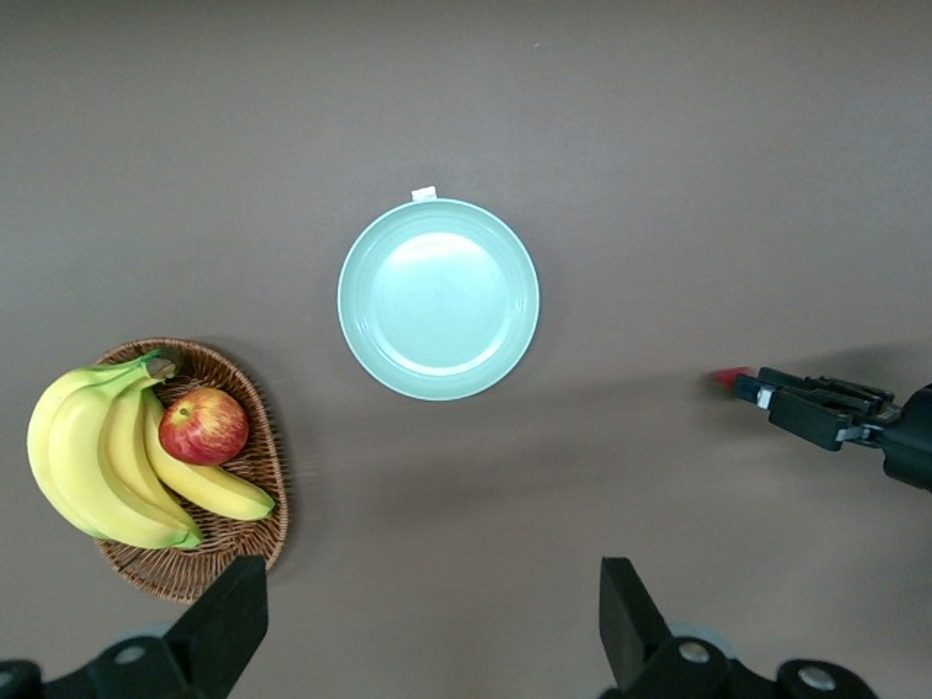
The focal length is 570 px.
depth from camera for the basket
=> Its depth is about 59.1 cm.
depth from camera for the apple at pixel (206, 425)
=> Its depth is about 52.2 cm.
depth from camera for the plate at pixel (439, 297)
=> Its depth is about 57.0 cm.
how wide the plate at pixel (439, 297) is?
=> I'd estimate 19.6 cm.
